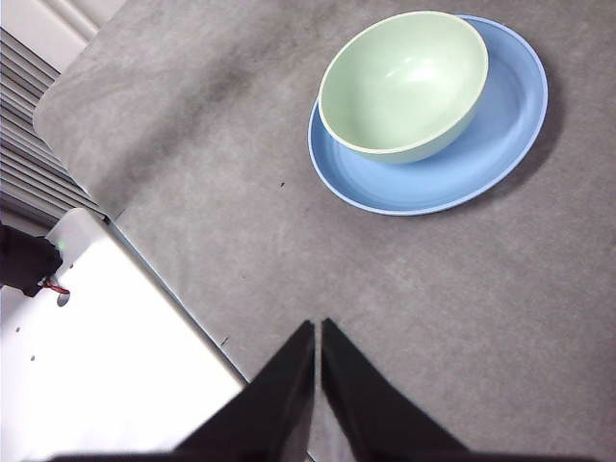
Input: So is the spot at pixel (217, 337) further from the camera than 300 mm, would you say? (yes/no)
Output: yes
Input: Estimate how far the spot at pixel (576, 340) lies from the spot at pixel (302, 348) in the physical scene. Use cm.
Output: ~25.5 cm
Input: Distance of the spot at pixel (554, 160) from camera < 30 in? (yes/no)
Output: yes
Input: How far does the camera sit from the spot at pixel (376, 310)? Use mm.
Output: ~345 mm
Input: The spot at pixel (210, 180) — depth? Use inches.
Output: ~18.7 in
